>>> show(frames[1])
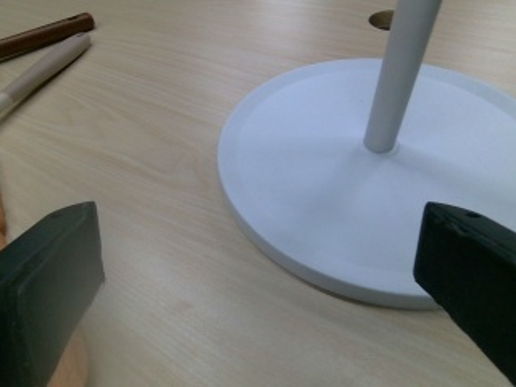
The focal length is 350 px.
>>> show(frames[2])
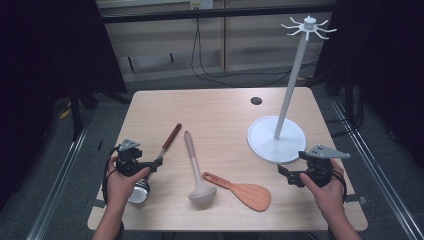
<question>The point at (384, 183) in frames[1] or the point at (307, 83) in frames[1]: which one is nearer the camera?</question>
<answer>point at (384, 183) in frames[1]</answer>
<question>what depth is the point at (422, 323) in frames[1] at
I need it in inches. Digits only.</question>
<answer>6.5</answer>
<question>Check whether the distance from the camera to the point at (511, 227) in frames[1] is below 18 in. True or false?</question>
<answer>True.</answer>
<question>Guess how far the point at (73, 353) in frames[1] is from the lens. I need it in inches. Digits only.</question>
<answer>6.0</answer>
